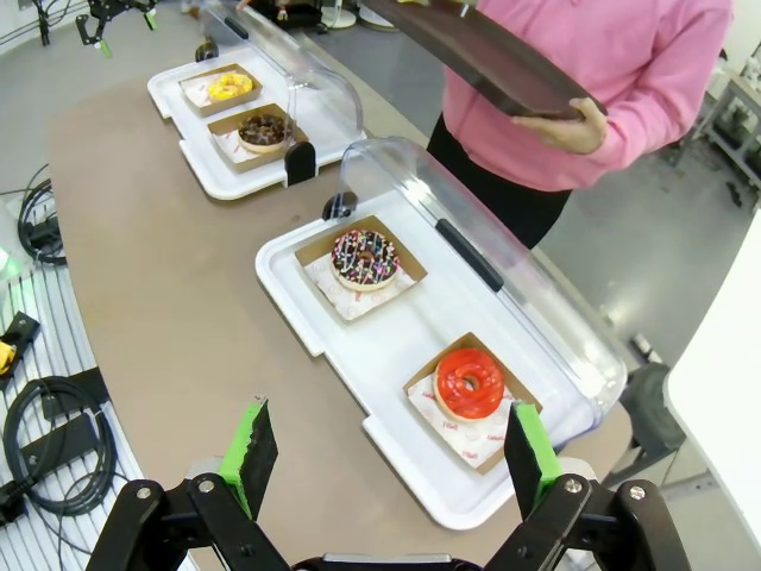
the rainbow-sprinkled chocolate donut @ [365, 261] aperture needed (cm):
9.3
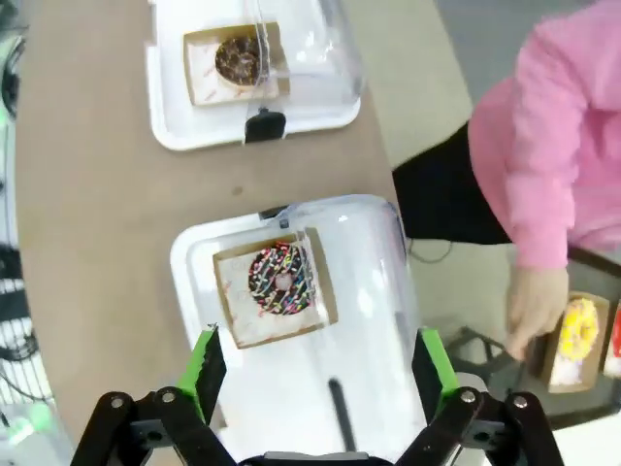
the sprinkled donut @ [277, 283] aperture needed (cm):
8.0
